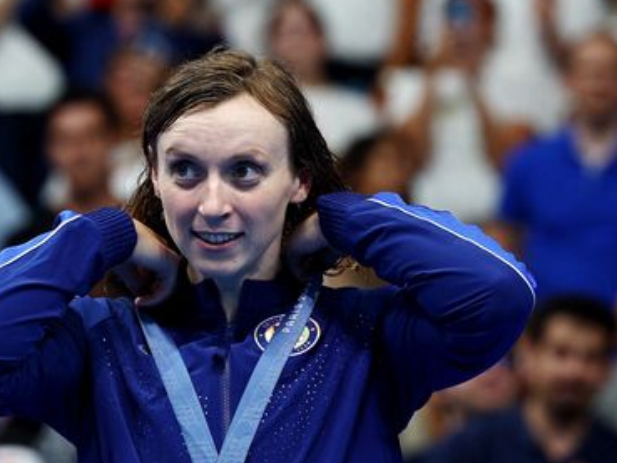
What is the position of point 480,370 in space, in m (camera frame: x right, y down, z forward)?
(0.27, 0.22, 8.20)

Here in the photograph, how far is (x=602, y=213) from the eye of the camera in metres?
20.1

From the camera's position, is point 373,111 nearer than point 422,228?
No

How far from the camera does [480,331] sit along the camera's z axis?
26.4ft

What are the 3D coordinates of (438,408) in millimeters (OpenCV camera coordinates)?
(465, 633, 18561)

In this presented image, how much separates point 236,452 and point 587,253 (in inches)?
478

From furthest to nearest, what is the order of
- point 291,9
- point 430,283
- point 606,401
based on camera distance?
1. point 291,9
2. point 606,401
3. point 430,283

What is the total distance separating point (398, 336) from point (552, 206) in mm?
11951

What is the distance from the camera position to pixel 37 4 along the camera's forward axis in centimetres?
2425

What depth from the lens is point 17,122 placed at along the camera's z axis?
22.3m

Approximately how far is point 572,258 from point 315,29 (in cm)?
251

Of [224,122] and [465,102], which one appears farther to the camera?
[465,102]

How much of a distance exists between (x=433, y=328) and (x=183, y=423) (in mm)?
420

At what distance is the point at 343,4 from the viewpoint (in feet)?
82.0

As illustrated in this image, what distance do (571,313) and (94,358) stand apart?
28.4 ft

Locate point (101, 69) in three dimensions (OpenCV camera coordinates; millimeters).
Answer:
(-951, -744, 23821)

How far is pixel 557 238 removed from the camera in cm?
2019

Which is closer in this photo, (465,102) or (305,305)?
(305,305)

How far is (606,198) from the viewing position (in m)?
20.2

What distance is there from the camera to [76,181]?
1999 centimetres

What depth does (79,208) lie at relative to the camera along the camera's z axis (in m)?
19.7

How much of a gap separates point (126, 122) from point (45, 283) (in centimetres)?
1346

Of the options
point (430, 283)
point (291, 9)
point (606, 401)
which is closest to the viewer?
point (430, 283)
